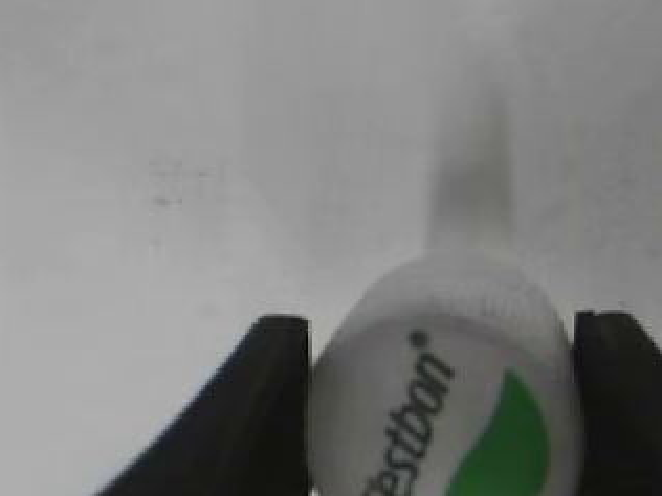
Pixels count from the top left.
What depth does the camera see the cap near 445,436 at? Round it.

Estimated at 11 cm.

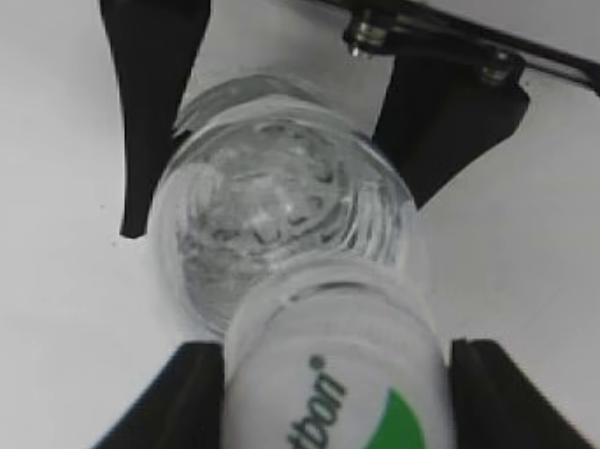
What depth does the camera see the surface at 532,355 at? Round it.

Estimated at 31 cm.

